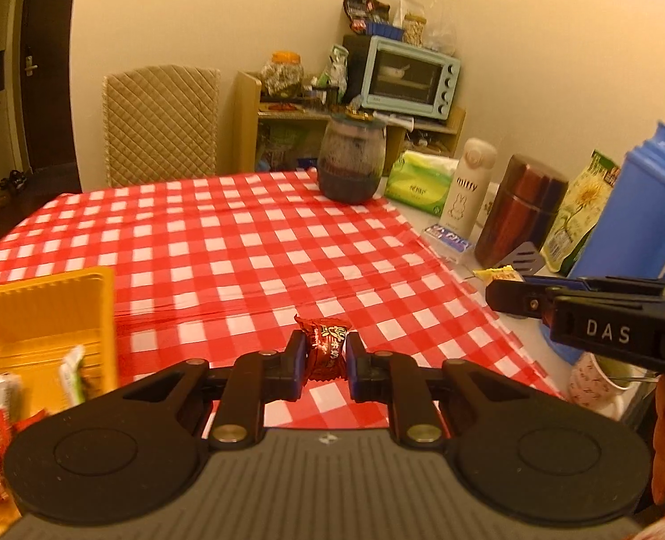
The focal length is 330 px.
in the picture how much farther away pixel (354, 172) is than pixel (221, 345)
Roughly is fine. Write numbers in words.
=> Ten inches
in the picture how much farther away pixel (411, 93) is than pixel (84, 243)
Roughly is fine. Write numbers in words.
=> Thirty-three inches
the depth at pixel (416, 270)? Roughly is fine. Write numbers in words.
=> Nineteen inches
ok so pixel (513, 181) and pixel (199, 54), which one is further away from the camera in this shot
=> Pixel (199, 54)
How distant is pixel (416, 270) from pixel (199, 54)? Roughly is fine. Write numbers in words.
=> Forty-nine inches
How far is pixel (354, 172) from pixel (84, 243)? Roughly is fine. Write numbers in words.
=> Nineteen inches
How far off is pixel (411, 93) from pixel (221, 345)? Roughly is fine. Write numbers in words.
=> Fifty-one inches
